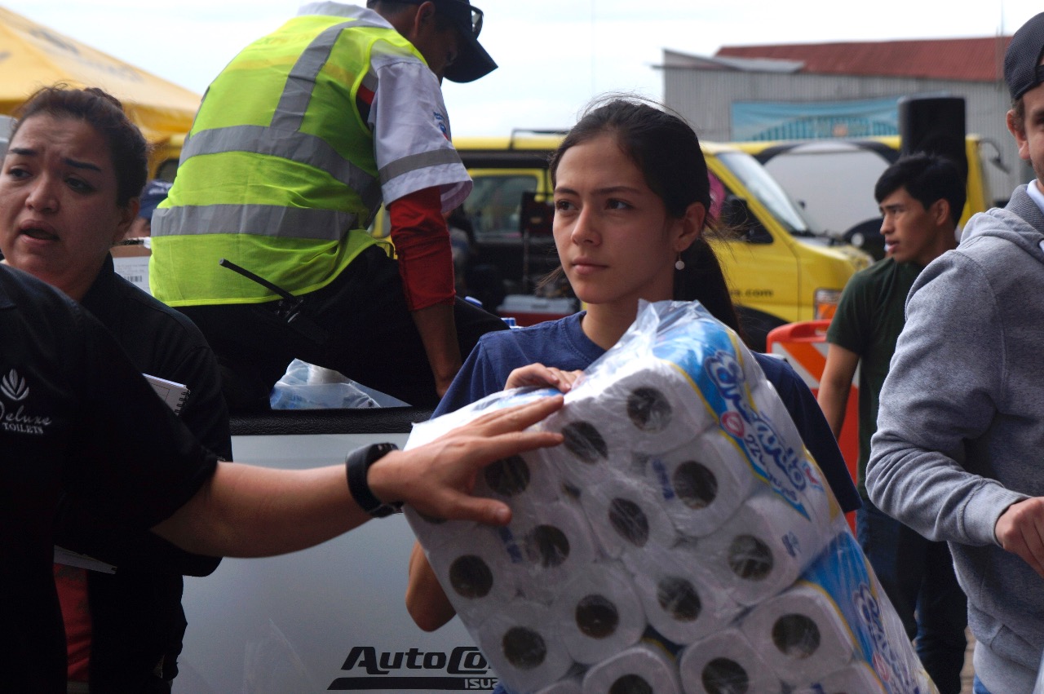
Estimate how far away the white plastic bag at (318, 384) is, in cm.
319.7
